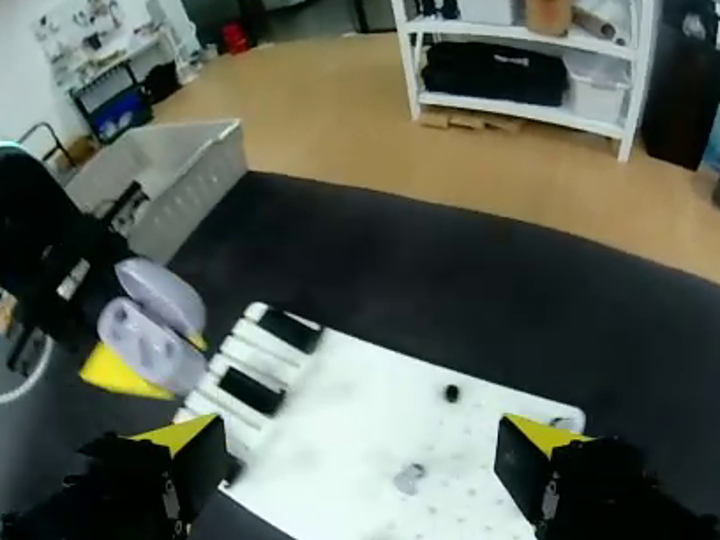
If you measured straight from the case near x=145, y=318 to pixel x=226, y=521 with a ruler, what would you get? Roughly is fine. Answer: 19 cm.
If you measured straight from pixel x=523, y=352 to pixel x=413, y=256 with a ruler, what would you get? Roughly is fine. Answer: 14 cm.
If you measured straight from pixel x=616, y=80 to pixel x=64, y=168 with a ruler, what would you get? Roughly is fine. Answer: 421 cm.
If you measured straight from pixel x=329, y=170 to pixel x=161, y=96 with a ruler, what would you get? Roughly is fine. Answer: 296 cm.
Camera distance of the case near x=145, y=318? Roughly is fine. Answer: 13 cm.
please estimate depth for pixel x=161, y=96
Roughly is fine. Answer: 337 cm.
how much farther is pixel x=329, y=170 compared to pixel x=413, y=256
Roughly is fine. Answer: 143 cm.
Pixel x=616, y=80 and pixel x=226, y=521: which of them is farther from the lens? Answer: Pixel x=616, y=80.
